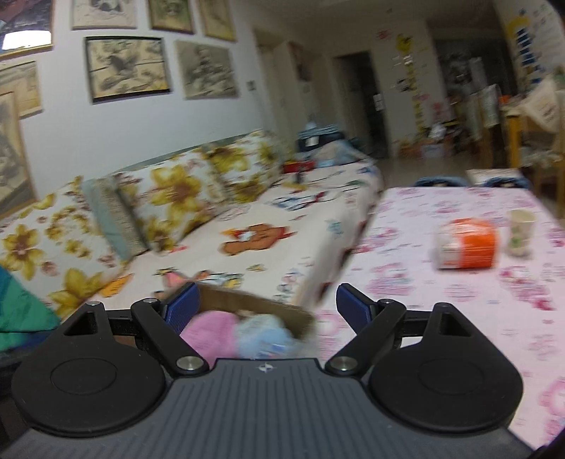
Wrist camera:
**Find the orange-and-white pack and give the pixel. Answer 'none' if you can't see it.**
[465, 244]

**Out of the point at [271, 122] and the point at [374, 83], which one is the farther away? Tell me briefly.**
The point at [374, 83].

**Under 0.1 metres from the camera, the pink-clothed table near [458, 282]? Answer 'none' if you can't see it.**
Nope

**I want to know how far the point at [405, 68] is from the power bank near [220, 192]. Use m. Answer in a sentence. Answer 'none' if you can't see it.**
none

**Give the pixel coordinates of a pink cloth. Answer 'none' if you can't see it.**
[212, 332]

